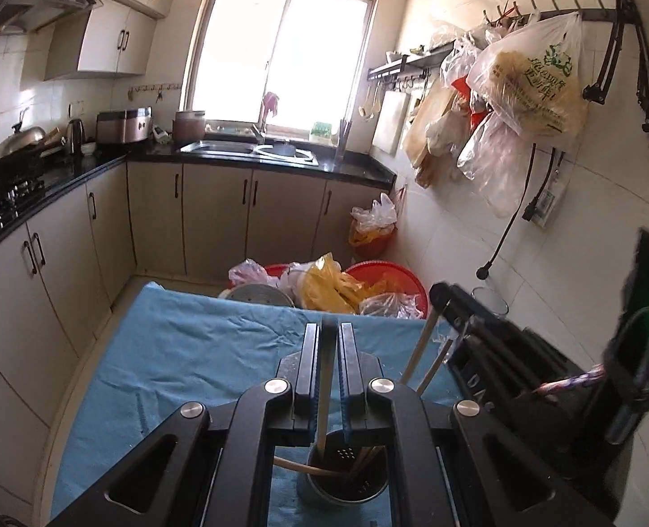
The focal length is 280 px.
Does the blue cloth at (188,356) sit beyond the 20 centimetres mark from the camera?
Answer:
yes
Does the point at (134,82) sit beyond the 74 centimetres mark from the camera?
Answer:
yes
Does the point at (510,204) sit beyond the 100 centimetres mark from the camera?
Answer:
no
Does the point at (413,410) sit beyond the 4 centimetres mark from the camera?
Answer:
yes
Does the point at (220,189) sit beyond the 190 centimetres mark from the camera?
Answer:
no
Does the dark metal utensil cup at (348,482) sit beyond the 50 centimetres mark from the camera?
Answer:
no
